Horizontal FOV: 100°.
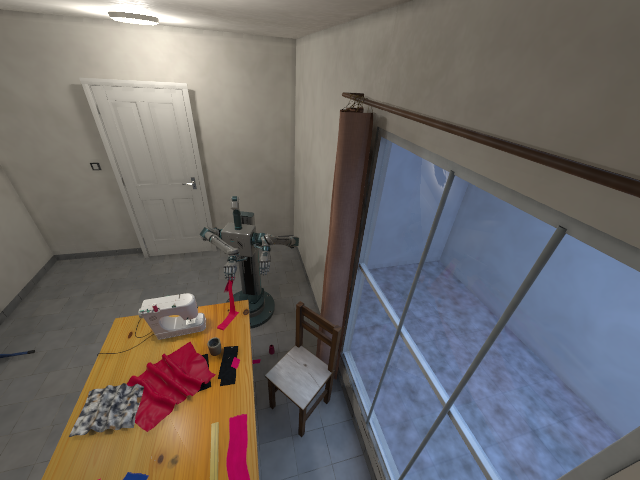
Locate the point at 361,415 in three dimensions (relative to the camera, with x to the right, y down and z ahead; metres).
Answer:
(0.293, 1.238, 1.891)

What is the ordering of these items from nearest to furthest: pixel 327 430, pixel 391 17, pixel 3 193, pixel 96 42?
pixel 391 17 → pixel 327 430 → pixel 96 42 → pixel 3 193

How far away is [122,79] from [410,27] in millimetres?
2895

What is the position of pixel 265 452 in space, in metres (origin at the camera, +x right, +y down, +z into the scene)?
(-0.380, 1.481, 1.868)

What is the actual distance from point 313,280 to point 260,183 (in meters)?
1.490

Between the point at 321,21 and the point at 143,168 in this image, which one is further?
the point at 143,168

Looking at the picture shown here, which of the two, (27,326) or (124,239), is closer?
(27,326)

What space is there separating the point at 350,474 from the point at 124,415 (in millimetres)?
1445

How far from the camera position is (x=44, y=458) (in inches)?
69.46

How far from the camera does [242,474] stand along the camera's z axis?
1.173 meters

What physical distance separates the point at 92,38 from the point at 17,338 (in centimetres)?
282.2

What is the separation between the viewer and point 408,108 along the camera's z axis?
3.460 feet

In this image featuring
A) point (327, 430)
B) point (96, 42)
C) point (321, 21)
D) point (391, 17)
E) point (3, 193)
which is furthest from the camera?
point (3, 193)

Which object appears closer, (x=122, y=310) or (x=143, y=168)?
(x=122, y=310)

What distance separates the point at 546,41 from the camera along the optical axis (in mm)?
571

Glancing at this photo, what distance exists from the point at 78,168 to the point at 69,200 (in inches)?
16.88

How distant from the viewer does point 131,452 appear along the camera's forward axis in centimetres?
121.3

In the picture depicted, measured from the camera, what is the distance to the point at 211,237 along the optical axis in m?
1.968

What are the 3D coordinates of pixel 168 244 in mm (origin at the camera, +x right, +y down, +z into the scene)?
(-2009, 60, 3554)

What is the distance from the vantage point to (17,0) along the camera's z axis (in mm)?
1672

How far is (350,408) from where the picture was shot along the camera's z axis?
2097 mm

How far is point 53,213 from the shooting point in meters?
3.103

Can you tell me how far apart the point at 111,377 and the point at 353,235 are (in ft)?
5.135
